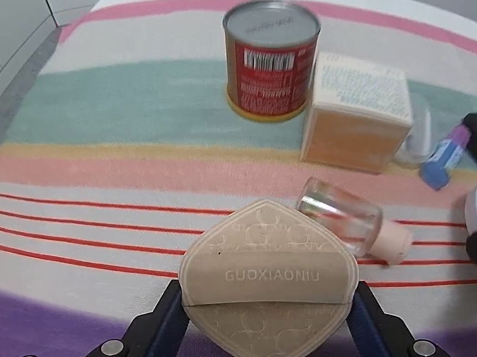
<question>Length of the straight line joining the beige diamond-shaped puff at 269,282 and the can at 272,37 in mm? A rough figure will do. Answer in JSON.</question>
<answer>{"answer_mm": 123}</answer>
<question>Which lies at a shorter distance from the camera: the striped cloth or the bottle at 353,219? Answer in JSON.</question>
<answer>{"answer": "bottle"}</answer>
<question>Which has more distance from the camera: the box at 359,117 or the beige diamond-shaped puff? Answer in JSON.</question>
<answer>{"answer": "box"}</answer>
<question>Find the depth of the can. Answer in mm. A rough figure will do. Answer in JSON.</question>
<answer>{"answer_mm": 146}</answer>
<question>From the striped cloth at 123,155, how far is the box at 359,117 in mm? A rough figure will do. Answer in JSON.</question>
<answer>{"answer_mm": 141}</answer>
